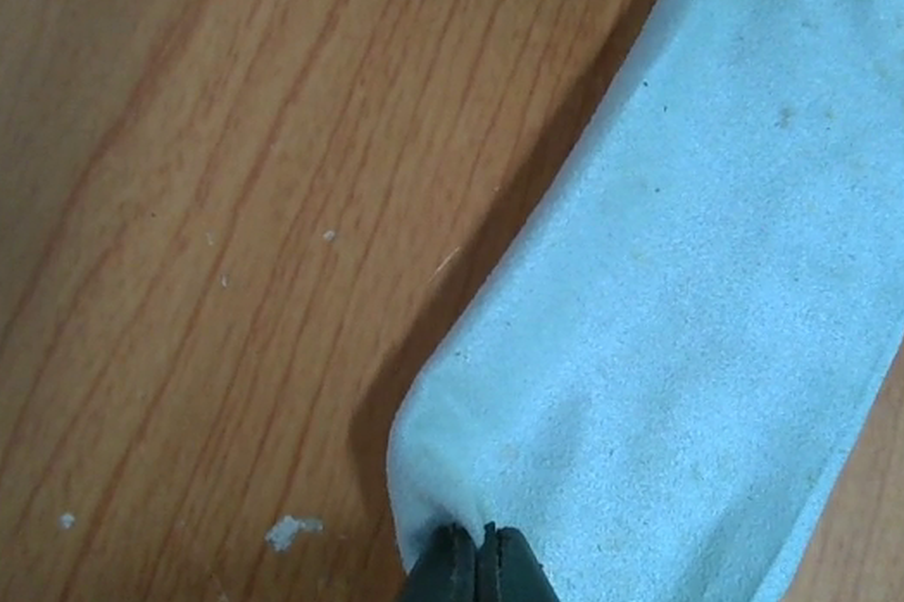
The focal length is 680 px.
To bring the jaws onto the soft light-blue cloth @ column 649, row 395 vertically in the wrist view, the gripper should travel 1.9 centimetres up.
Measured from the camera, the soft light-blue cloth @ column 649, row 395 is 10.2 centimetres away.
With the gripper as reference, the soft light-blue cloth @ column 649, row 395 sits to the right.
